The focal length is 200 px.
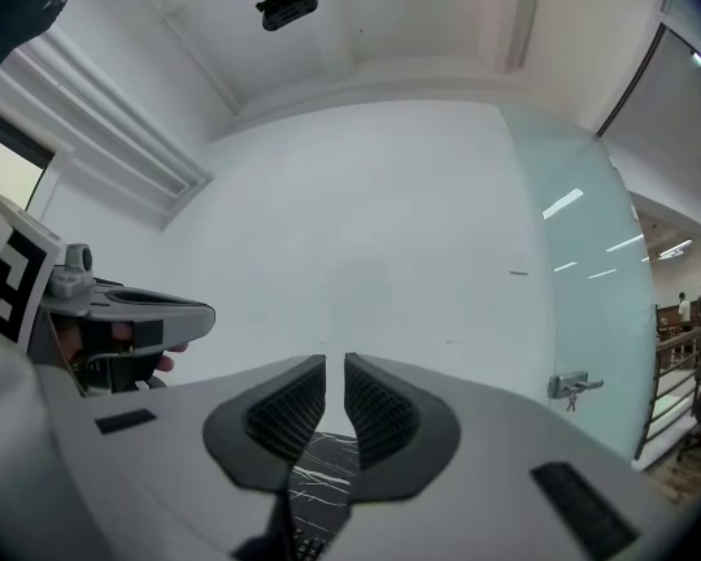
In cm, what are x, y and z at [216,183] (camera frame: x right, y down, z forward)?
(-93.1, -65.9, 107.8)

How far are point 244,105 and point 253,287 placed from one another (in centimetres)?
205.5

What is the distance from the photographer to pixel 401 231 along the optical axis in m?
0.763

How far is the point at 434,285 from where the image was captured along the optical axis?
0.708m

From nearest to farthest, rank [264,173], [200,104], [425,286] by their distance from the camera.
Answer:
[425,286] → [264,173] → [200,104]

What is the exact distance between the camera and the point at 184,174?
102.3cm

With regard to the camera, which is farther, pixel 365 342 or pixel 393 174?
pixel 393 174

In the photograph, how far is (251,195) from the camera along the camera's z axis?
0.972 meters

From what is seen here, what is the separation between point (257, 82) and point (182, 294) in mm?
2092

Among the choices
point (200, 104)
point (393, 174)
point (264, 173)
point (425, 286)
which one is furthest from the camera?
point (200, 104)

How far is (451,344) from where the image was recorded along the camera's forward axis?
0.660 meters

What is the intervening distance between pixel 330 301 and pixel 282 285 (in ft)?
0.768

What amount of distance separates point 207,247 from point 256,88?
1.795 m

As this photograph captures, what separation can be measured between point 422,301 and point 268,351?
662mm

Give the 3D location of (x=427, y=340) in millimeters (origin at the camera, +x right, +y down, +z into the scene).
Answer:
(277, 218, 681)

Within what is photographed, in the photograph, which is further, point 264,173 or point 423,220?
point 264,173

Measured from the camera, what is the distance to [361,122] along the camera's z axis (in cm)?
90.7

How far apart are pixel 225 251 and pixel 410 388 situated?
1132 millimetres

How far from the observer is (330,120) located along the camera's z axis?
3.144ft

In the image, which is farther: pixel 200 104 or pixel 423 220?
pixel 200 104

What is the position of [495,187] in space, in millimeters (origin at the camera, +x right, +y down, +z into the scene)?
(646, -388, 706)

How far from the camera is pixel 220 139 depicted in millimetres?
1215

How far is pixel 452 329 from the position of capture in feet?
2.196
